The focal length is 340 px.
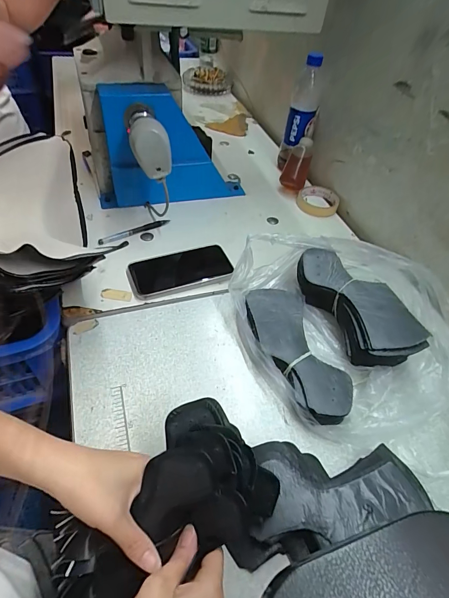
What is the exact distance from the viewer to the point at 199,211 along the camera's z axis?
692 mm

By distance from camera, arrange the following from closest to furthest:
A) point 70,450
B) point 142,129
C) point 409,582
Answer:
point 409,582, point 70,450, point 142,129

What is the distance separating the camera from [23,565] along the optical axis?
343 mm

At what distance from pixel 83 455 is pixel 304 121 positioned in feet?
2.479

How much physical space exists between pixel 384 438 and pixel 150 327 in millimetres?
325

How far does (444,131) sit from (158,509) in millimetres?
596

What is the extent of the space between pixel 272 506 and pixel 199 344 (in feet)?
0.708

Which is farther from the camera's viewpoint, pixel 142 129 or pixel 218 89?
pixel 218 89

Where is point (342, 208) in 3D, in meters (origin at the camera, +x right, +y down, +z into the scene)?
(0.251, -0.193, 0.734)

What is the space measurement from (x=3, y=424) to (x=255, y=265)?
36.7 cm

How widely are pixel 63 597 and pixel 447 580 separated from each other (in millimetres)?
249

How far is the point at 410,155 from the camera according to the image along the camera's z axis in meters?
0.560

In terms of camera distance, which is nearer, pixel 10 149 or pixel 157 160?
pixel 10 149

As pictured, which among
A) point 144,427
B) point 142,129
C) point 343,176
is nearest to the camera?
point 144,427

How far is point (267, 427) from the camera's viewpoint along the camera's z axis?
407 mm

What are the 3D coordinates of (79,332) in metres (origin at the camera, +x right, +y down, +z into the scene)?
(-0.198, 0.046, 0.469)

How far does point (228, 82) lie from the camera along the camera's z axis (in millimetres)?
1131

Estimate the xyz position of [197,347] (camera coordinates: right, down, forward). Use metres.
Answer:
(-0.037, 0.066, 0.467)

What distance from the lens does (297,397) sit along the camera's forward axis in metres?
0.394

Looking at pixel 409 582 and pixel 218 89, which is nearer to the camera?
pixel 409 582

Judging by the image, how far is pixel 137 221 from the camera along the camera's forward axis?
630 mm

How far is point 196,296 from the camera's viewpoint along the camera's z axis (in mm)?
536

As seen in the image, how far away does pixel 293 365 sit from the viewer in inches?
16.84
